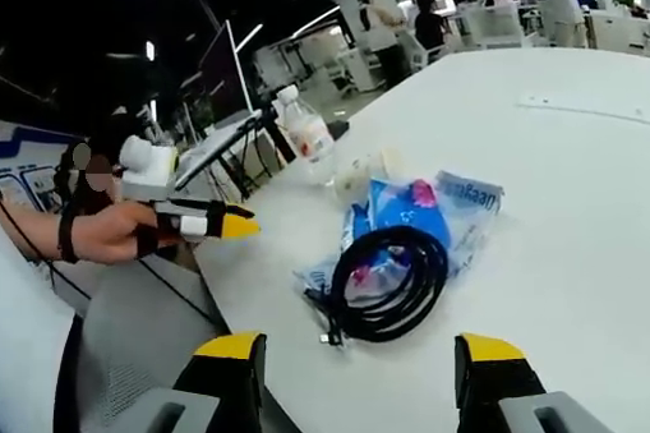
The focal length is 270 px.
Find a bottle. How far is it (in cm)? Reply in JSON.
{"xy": [304, 124], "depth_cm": 39.3}
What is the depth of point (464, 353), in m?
0.088
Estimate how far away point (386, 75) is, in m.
3.183
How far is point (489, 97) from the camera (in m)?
0.488
